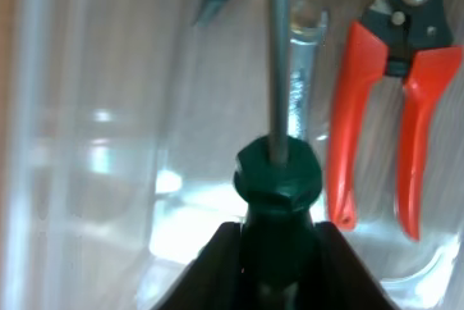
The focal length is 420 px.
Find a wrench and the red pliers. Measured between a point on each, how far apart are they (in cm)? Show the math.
Wrench: pixel (309, 18), depth ≈ 19.8 cm
Red pliers: pixel (400, 46), depth ≈ 18.5 cm
Gap across the image ≈ 4.2 cm
Depth gap = 19.8 − 18.5 = 1.3 cm
Total distance = √(gap across the image² + depth gap²) = √(4.2² + 1.3²) = 4.4 cm
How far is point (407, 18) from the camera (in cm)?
18.2
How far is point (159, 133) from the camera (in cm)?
21.5
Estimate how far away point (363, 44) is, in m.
0.185
